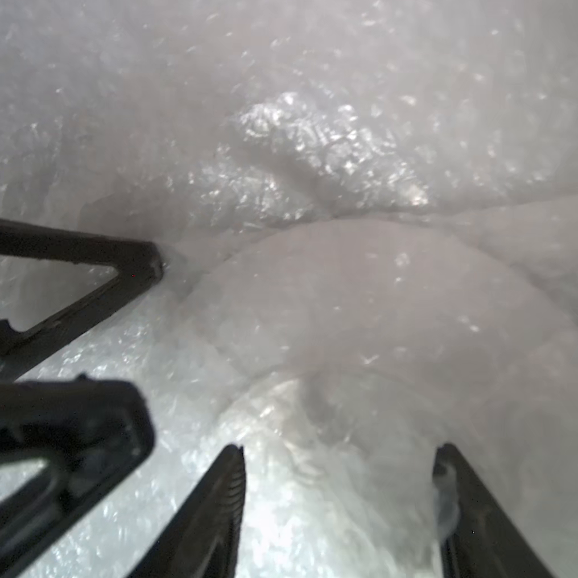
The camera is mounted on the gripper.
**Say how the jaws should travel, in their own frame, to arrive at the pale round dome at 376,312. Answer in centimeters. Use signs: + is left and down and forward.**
-1.2, -1.1, +4.5

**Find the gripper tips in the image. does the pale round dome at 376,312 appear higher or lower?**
higher

